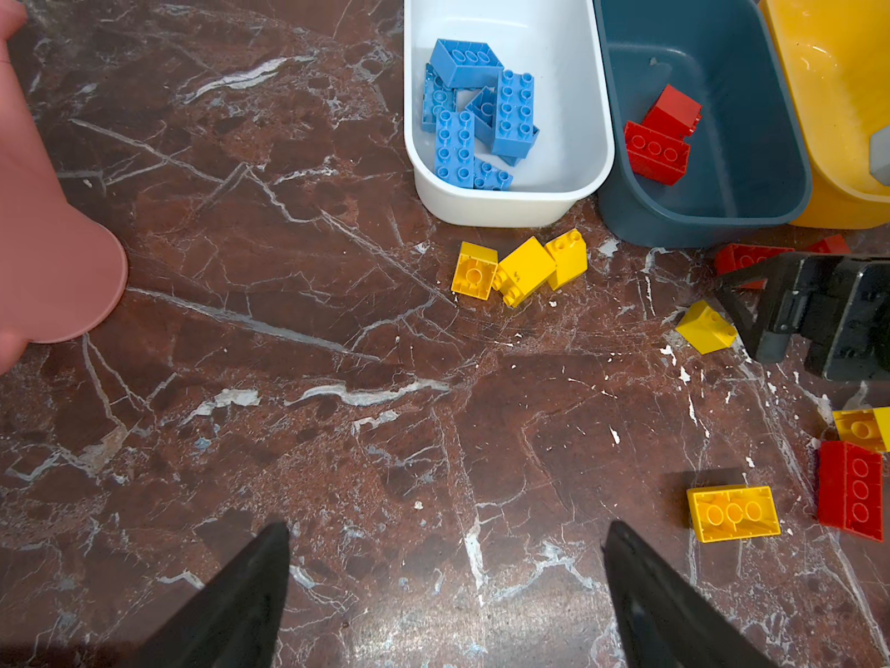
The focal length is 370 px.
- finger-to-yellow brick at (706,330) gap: 30.5 cm
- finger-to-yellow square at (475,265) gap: 23.1 cm
